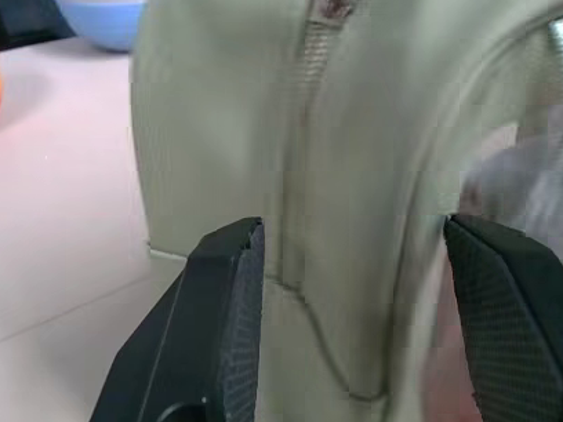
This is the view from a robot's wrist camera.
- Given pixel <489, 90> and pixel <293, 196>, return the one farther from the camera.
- Pixel <293, 196>
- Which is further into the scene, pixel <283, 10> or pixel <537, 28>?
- Pixel <283, 10>
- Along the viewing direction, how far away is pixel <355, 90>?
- 10.1 cm
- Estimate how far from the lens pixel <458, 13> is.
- 9.4 cm
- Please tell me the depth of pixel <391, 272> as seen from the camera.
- 9.6 cm
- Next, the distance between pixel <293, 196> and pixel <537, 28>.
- 5.7 cm
